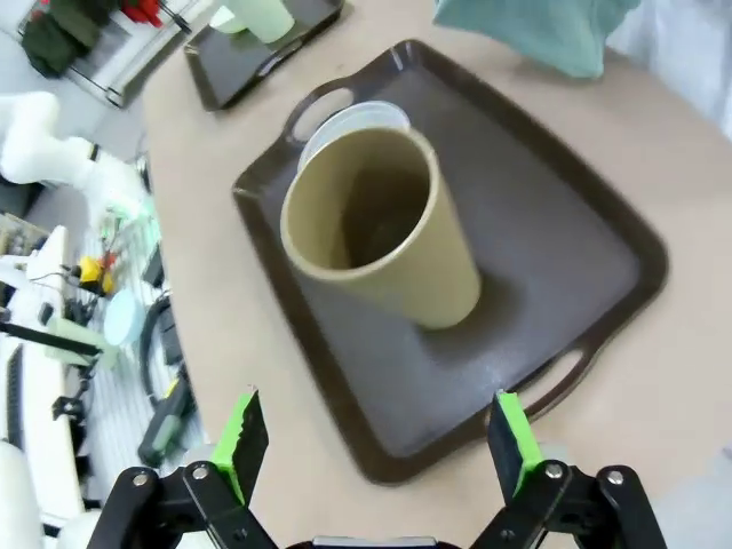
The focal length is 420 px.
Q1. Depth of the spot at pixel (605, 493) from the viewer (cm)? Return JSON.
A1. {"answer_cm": 8}

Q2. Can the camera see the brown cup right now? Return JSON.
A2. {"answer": true}

